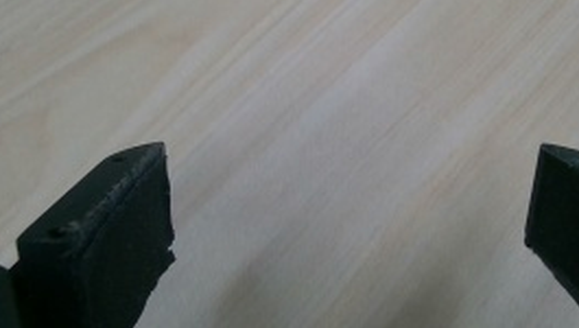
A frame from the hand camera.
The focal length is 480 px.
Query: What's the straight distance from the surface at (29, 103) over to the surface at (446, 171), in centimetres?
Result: 13.8
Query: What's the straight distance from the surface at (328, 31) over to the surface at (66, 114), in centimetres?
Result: 9.3
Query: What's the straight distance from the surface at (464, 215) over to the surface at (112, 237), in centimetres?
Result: 9.7
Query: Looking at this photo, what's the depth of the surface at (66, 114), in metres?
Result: 0.158
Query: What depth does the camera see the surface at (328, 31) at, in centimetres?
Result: 16.5
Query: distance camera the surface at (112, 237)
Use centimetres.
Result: 7.5
